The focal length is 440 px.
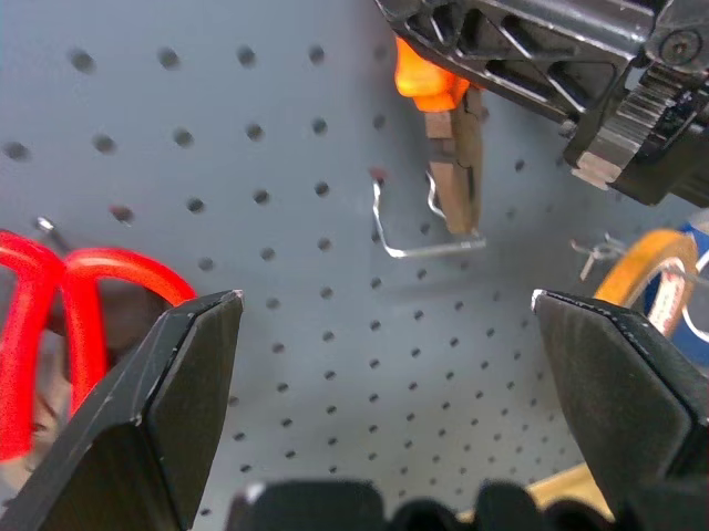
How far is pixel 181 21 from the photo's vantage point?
14.5cm

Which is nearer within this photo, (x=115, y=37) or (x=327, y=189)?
(x=115, y=37)

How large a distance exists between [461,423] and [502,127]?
0.196 m

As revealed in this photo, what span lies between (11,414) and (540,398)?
311 millimetres

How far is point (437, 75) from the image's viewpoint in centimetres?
12.5

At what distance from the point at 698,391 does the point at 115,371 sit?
8.9 centimetres

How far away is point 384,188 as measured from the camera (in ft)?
0.658

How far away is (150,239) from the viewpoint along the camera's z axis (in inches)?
6.70

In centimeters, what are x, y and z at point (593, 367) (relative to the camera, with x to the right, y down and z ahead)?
(4.6, 1.9, 8.3)

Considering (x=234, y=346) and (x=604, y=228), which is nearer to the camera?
(x=234, y=346)

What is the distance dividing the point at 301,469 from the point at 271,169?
18.2 cm

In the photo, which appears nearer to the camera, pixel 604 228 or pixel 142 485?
pixel 142 485

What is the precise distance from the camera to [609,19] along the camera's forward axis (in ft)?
0.282

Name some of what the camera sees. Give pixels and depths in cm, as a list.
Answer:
- empty metal hook (401, 252): 21.9 cm

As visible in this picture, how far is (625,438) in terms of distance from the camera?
0.074 metres

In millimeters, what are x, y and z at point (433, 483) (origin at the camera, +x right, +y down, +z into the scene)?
(58, 159, 317)

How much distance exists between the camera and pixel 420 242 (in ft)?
0.724

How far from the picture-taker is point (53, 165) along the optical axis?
0.149 m
